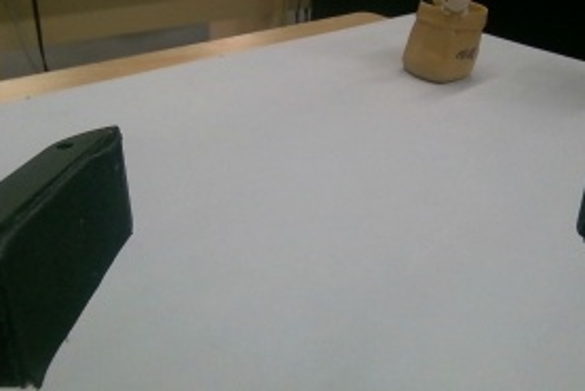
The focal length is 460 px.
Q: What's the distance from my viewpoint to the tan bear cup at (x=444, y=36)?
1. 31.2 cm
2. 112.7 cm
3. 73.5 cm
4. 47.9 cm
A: 4
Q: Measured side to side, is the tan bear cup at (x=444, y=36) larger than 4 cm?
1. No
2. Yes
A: 2
